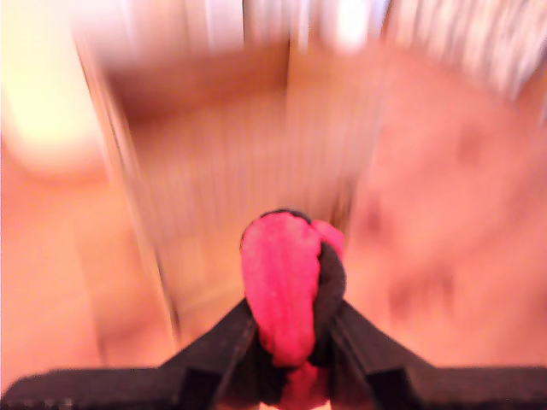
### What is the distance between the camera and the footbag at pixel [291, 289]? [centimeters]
9.2cm

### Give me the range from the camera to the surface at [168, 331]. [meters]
0.339m

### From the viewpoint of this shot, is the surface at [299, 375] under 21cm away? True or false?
true

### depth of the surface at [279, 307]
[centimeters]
9.0cm

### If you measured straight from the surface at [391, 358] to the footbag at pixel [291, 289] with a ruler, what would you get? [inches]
1.0in

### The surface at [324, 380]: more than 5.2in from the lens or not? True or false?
false

